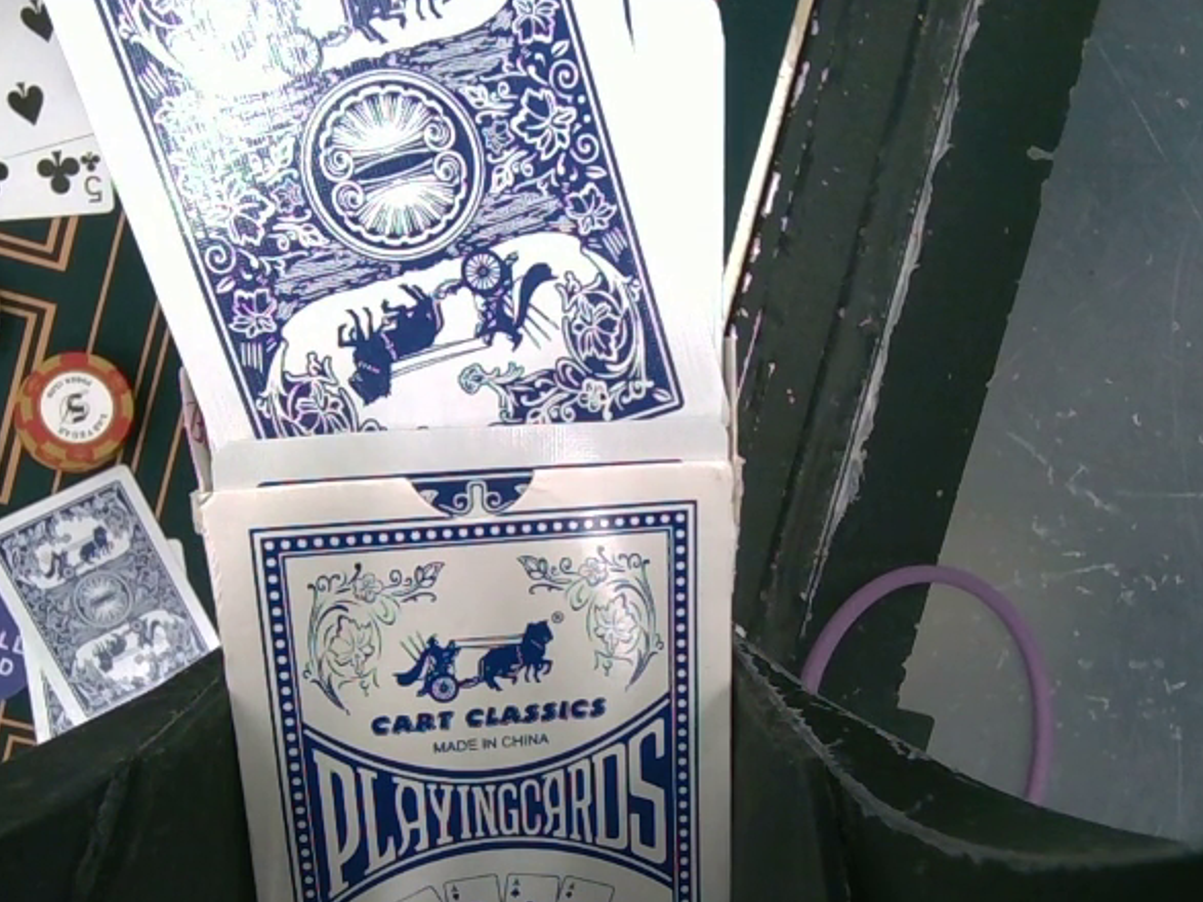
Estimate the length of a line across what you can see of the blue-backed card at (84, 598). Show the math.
True span ≈ 6.2 cm
Edges: (23, 631), (170, 552)
Apparent span = √((170 − 23)² + (631 − 552)²) = 167 px
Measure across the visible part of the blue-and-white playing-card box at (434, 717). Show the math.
True span ≈ 6.2 cm
Edges: (234, 717), (728, 717)
Apparent span = 728 − 234 = 494 px
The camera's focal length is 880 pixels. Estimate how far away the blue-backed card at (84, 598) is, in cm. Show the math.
Distance = focal length × true span ÷ apparent span = 880 × 6.2 ÷ 167 = 32.7 cm
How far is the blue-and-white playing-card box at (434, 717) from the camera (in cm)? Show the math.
Distance = focal length × true span ÷ apparent span = 880 × 6.2 ÷ 494 = 11.0 cm
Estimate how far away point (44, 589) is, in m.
0.334
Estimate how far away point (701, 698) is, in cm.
11.3
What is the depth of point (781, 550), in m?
0.360
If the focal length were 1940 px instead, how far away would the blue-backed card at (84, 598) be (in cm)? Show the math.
Distance = focal length × true span ÷ apparent span = 1940 × 6.2 ÷ 167 = 72.0 cm
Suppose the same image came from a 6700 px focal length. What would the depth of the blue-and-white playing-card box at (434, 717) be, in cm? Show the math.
Distance = focal length × true span ÷ apparent span = 6700 × 6.2 ÷ 494 = 84.1 cm
